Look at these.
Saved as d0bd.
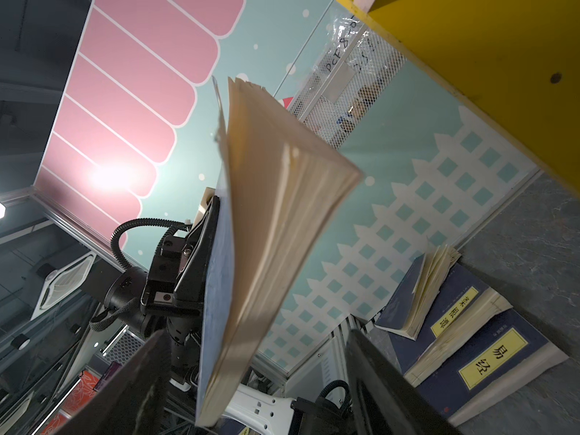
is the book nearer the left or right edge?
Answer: right
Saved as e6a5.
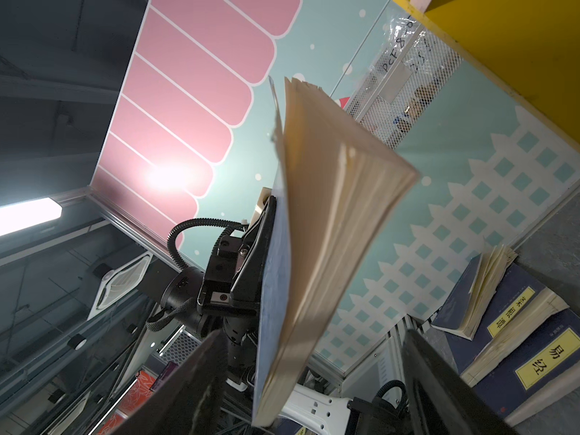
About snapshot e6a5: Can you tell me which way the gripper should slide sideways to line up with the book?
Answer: right
